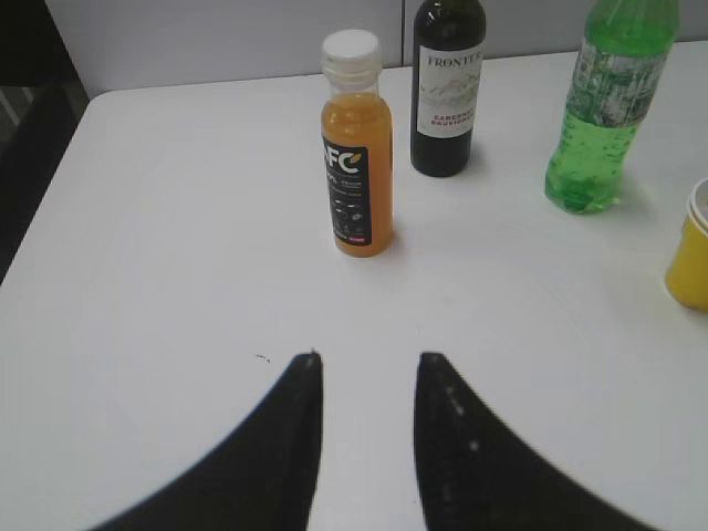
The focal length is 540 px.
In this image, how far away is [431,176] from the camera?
1.780ft

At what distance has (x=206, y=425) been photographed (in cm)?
37.1

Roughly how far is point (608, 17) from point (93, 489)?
0.454m

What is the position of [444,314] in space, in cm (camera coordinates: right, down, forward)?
(6.8, 5.1, 42.9)

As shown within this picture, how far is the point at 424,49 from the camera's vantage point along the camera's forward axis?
440mm

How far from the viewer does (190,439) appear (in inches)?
14.37

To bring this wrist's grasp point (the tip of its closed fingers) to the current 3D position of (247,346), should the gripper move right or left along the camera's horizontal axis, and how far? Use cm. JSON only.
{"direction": "left", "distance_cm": 8.6}

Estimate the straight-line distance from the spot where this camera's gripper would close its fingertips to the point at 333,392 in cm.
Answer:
27.5

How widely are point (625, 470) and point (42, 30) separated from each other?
2.471 ft

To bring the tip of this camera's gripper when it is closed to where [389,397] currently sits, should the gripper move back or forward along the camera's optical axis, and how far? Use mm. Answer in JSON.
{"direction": "forward", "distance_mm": 261}

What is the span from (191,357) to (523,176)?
35.4 cm

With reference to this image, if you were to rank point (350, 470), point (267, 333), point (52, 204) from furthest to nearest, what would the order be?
point (52, 204)
point (267, 333)
point (350, 470)

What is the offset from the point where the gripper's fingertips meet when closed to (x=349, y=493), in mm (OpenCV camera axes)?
(-7, 119, 218)

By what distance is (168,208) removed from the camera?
523mm

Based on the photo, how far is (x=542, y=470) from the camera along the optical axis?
0.075m

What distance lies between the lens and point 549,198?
1.669ft

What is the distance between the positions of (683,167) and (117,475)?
1.840 feet

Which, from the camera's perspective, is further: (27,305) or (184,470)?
(27,305)

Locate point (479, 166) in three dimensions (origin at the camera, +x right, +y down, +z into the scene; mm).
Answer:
(125, -85, 555)

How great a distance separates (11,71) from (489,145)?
60.5 cm

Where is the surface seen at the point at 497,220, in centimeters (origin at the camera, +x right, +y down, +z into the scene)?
(12.9, -2.7, 50.1)

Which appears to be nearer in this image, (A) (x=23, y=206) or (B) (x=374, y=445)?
(B) (x=374, y=445)

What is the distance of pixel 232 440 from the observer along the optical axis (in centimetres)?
8.2

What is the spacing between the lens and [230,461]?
3.00 inches

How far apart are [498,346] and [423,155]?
0.209m

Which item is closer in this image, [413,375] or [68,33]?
[413,375]

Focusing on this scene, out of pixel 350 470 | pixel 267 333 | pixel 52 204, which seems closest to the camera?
pixel 350 470
